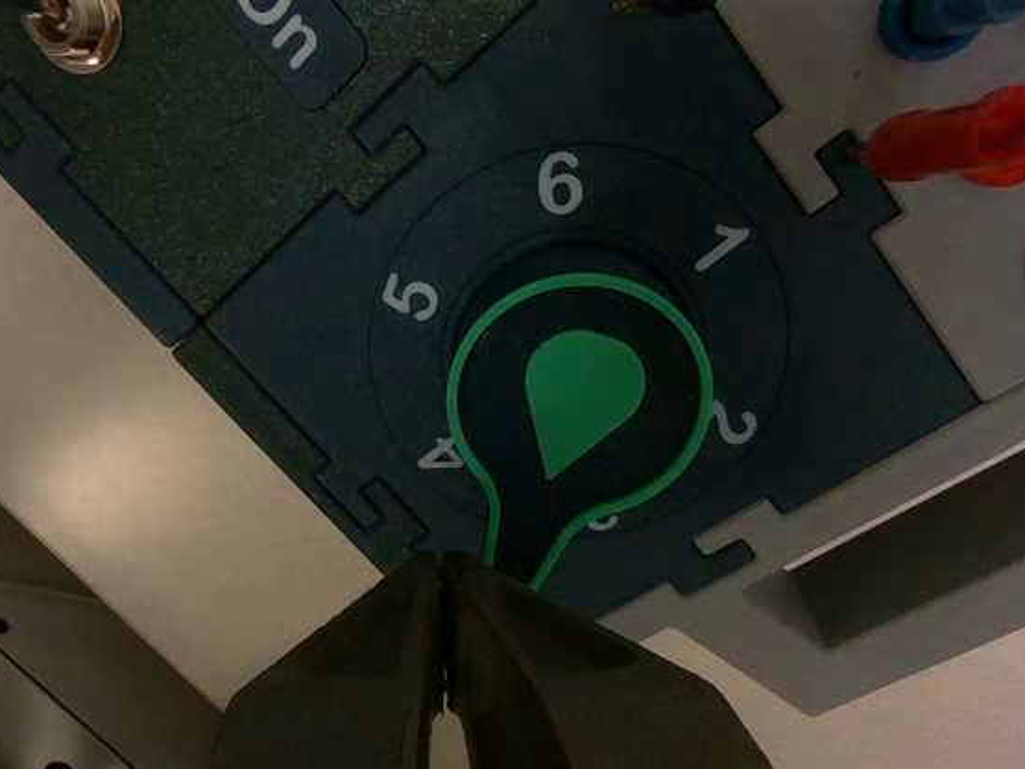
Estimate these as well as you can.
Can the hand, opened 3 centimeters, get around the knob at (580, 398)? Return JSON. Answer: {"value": false}
